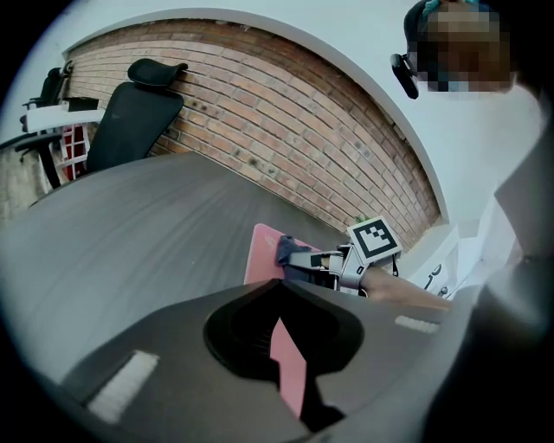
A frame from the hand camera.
range to the cloth at column 286, row 248 = 268 millimetres
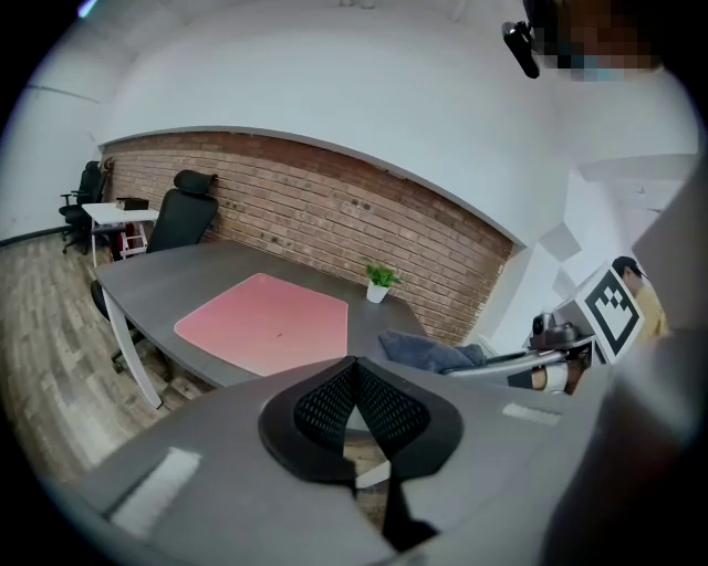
range to the spot at column 246, row 379 = 246 millimetres
